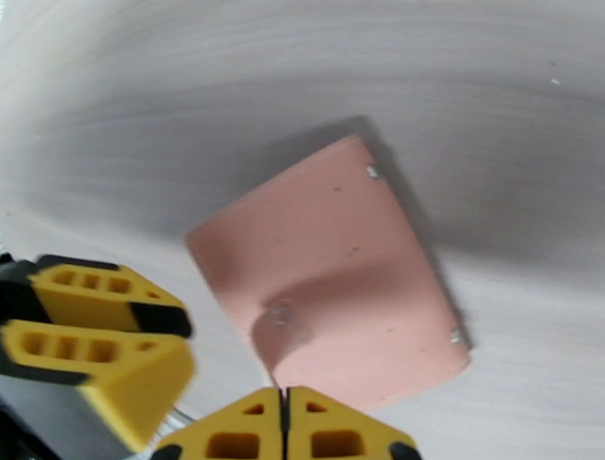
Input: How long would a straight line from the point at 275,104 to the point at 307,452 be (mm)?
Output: 139 millimetres.
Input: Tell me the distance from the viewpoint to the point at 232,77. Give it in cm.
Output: 16.5 centimetres.
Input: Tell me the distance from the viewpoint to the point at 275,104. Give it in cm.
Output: 15.8 centimetres.
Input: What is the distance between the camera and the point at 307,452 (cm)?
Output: 6.2 centimetres.
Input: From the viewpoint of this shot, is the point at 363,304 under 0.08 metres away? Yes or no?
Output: No.
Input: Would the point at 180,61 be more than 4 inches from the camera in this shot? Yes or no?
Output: Yes.
